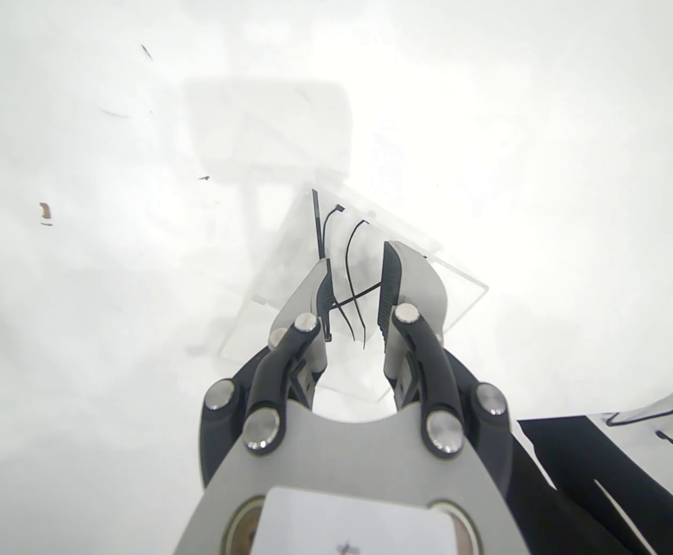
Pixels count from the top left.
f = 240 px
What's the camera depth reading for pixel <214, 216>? 12.7 cm
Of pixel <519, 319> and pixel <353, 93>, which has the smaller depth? pixel <353, 93>
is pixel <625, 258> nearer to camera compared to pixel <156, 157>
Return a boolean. false
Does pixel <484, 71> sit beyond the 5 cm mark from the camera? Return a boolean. true
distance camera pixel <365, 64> 9.2 cm
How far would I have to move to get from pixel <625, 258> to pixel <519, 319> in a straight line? 7.8 cm
